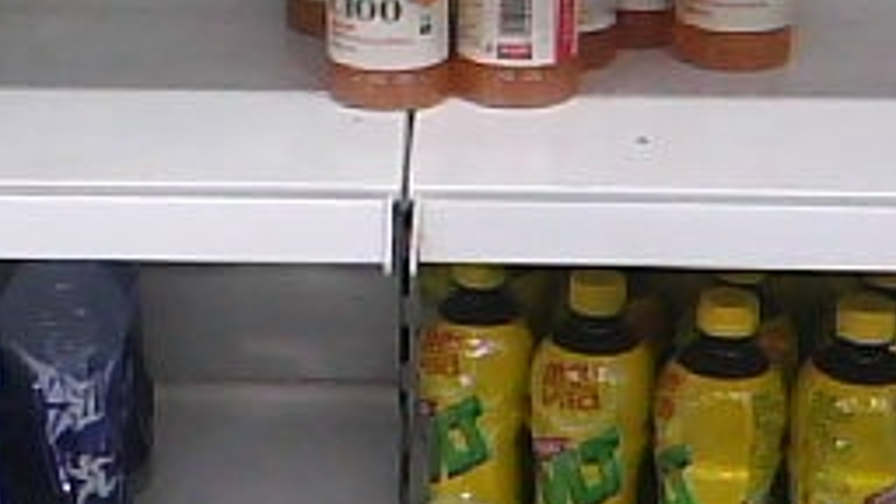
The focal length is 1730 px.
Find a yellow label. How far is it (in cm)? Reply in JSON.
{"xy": [474, 365], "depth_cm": 93.9}
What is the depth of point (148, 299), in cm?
119.5
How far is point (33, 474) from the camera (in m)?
0.997
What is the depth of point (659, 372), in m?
0.924
